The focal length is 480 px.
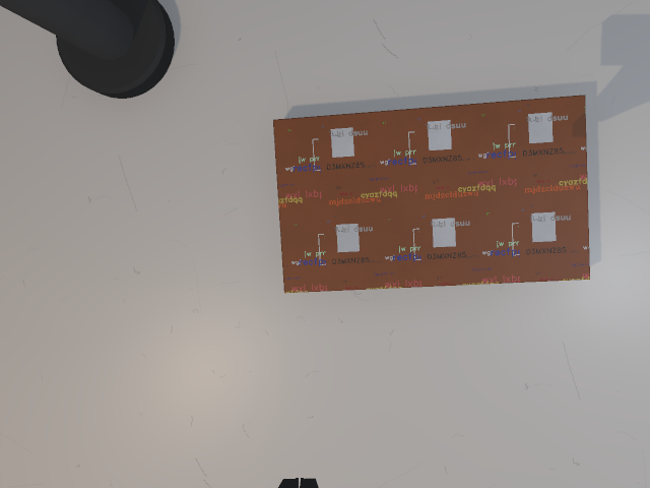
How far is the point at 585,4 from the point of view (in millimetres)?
359

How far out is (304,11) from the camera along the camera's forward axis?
0.378 metres

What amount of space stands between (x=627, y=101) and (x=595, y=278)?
135 mm

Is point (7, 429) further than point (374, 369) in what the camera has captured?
Yes

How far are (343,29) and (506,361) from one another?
0.953 feet

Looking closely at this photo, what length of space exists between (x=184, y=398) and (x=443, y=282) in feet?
0.776

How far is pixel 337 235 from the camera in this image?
36.1 centimetres

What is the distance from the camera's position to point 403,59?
0.373 m

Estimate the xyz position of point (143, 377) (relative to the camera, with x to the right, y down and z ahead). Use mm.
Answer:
(-155, 114, 410)

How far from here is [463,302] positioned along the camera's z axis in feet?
1.251

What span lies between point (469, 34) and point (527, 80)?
0.057m

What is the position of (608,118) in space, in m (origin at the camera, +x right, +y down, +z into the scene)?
(0.214, -0.095, 0.363)

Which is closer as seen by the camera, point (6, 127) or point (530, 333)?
point (530, 333)

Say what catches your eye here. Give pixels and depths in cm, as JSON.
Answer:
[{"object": "box", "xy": [435, 196], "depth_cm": 35.2}]

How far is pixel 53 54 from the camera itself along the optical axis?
1.308ft

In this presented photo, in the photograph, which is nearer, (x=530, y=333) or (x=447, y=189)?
(x=447, y=189)

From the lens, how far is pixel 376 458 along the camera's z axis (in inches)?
15.59

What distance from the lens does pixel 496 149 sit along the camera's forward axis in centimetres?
34.6
